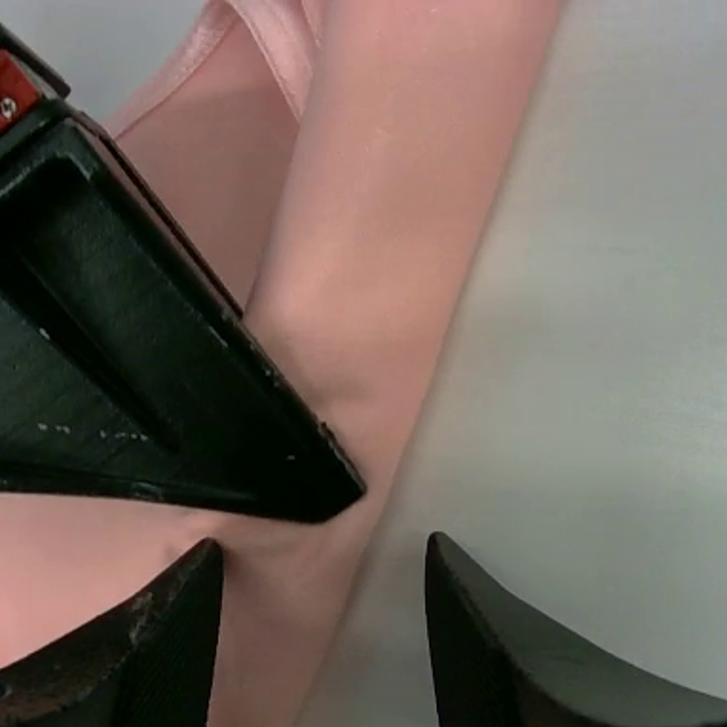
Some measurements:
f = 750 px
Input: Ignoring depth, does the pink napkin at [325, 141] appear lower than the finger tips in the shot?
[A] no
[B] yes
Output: [A]
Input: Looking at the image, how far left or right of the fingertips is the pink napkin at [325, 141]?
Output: Right 0.2 centimeters.
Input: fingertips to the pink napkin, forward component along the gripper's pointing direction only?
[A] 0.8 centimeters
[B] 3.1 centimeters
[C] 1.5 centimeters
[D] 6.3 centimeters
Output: [D]
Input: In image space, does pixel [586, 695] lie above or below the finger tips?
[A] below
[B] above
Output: [A]
